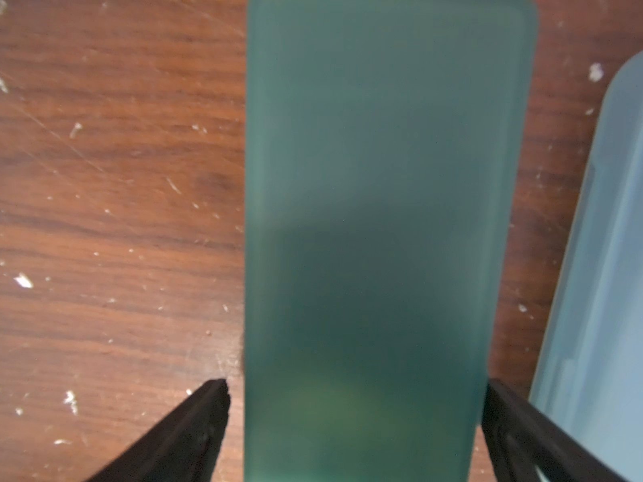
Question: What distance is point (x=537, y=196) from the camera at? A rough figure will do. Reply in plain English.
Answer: About 91 mm.

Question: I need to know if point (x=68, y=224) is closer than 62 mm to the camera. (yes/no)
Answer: No

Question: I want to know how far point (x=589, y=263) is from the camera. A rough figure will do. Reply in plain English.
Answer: The camera is 85 mm from point (x=589, y=263).

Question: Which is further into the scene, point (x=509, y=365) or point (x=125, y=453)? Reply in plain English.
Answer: It would be point (x=509, y=365).

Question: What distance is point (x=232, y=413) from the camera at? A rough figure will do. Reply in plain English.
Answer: Maybe 113 mm.

